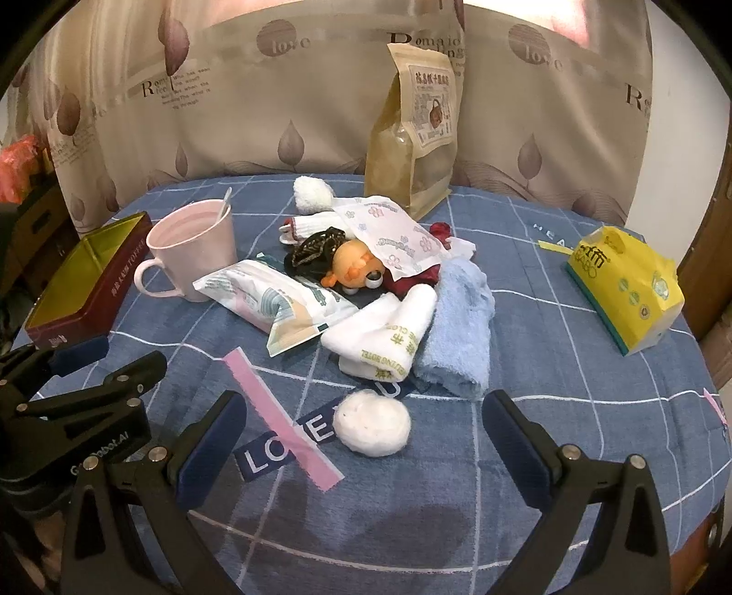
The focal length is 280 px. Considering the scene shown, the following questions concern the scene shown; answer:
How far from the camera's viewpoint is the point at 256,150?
45.9 cm

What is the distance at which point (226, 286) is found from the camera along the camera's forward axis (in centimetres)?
22.7

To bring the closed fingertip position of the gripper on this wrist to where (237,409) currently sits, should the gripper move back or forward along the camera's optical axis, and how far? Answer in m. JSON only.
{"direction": "back", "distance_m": 0.036}

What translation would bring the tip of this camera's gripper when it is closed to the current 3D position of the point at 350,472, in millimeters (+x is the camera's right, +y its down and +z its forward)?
(-10, 65, 27)

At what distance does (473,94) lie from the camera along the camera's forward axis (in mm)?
338

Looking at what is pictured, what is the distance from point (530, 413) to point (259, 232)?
37.0cm

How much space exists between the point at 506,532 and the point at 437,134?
443mm

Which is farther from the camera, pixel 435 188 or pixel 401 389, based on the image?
pixel 435 188

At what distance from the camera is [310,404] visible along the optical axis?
191 millimetres

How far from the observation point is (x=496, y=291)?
275 millimetres

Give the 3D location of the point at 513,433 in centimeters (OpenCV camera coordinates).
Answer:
(5.0, 4.1, 7.8)

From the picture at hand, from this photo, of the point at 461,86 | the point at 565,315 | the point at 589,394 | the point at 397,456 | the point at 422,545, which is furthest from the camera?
the point at 461,86

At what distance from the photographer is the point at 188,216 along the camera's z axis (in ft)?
0.867

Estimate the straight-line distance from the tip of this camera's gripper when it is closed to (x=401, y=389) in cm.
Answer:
8.0

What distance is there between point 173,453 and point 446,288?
19.5 cm

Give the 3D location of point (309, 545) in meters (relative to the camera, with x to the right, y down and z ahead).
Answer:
(-0.033, 0.138, 0.120)

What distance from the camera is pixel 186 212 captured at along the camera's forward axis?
261mm

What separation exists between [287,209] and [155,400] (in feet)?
1.053

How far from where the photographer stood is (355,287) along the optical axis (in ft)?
0.822

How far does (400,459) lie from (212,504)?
131 mm

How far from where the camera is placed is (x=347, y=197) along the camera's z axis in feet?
1.382

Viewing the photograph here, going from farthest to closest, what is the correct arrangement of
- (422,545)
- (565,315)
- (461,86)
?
(461,86)
(565,315)
(422,545)

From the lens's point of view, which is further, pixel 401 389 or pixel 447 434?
pixel 401 389

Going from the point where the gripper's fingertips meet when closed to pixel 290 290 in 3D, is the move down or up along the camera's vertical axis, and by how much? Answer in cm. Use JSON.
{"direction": "up", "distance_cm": 5.2}

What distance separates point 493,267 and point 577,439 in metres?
0.211

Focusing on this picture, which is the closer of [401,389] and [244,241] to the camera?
[401,389]

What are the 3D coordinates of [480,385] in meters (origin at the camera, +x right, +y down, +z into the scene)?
(0.078, 0.051, 0.174)
